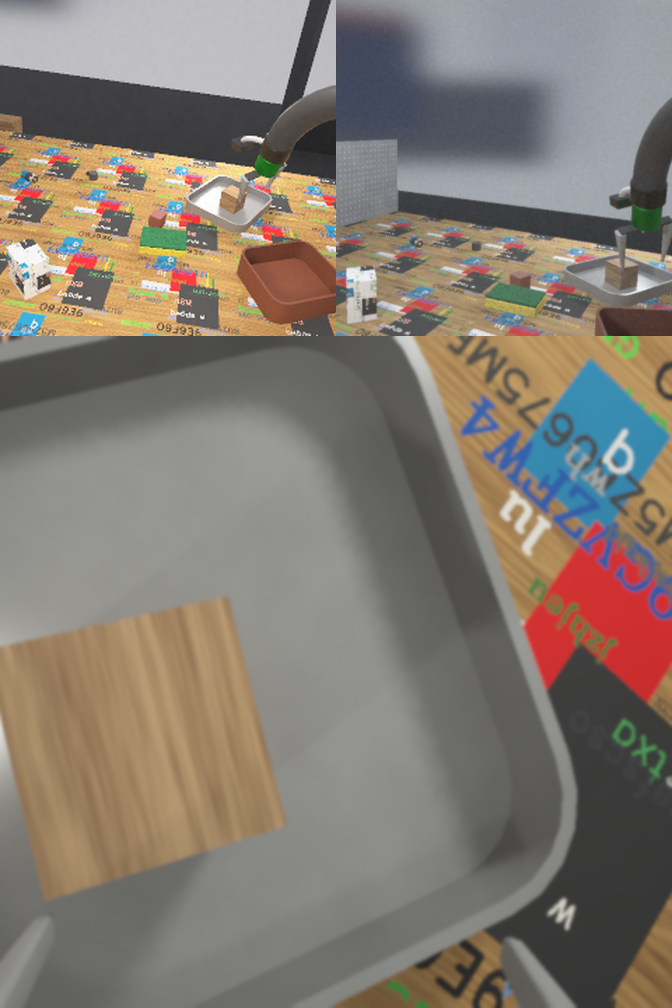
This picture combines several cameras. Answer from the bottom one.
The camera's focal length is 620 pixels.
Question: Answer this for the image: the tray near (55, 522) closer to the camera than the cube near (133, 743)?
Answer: No

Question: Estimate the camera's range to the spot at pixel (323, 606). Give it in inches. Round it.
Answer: About 8 inches from the camera.

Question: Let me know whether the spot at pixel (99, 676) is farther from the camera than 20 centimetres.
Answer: No

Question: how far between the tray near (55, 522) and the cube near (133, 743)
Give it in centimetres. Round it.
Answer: 9 centimetres

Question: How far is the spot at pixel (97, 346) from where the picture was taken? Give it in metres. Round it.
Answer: Its depth is about 0.16 metres.

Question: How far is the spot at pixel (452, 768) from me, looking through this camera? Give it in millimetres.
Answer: That's 213 millimetres.

